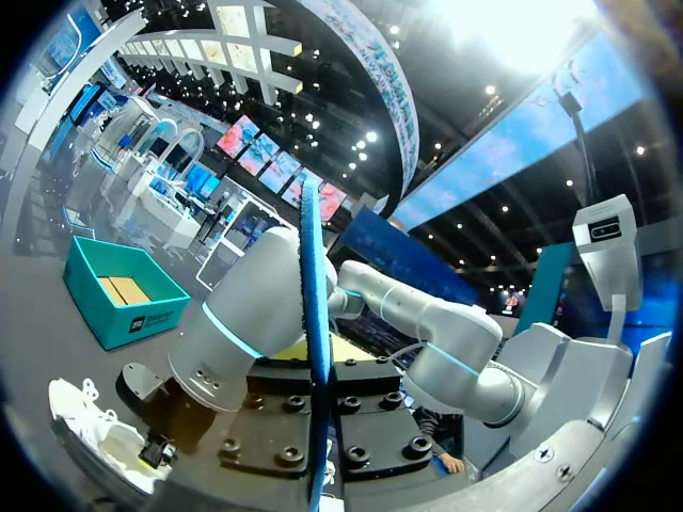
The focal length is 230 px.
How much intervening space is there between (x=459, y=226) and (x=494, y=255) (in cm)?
155.1

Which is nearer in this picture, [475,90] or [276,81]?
[475,90]

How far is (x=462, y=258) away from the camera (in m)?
6.615

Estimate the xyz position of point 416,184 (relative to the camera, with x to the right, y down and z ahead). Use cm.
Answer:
(210.7, -181.0, 528.3)

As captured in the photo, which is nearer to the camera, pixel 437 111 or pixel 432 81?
pixel 432 81

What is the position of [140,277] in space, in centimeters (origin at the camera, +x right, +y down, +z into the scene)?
(-75.5, 8.9, 63.8)

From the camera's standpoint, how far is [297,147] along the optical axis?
6.724 m

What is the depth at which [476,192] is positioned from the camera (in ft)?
13.010

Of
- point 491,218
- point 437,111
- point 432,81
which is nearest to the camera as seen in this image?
point 432,81

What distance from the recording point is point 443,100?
3.212 metres

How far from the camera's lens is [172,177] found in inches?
173.36

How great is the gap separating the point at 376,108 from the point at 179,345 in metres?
4.605

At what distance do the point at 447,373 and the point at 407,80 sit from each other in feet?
15.701

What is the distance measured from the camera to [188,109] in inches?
220.88

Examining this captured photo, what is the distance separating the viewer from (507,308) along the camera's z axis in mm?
5207

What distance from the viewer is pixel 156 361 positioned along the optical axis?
424 mm

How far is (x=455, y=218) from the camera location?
18.198 feet

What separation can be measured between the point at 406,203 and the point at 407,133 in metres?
1.996

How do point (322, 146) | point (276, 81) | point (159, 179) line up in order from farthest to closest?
point (322, 146) > point (276, 81) > point (159, 179)

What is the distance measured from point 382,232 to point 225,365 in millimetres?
2283

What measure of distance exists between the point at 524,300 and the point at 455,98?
5.749 metres

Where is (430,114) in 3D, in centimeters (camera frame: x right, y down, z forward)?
(200.2, -290.7, 370.5)

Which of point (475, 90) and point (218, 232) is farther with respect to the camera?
point (218, 232)
